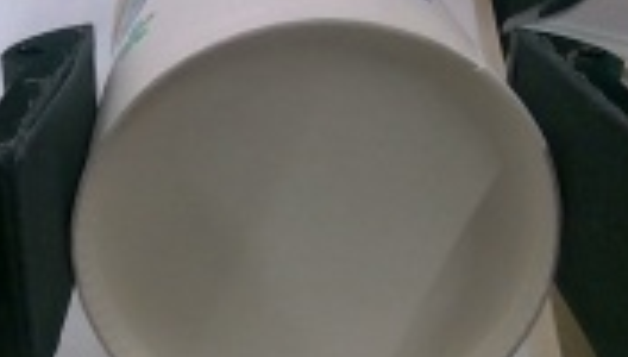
Q: Say whether the surface at column 372, row 105 is located less than 2 inches from the camera that shot this. Reply YES or NO.
A: NO
Q: Looking at this photo, what's the depth of the surface at column 41, row 19? Give it in inches.
A: about 10.7 inches
Q: Camera-to-surface at column 283, row 16 range? Give it in inches.
A: about 3.0 inches
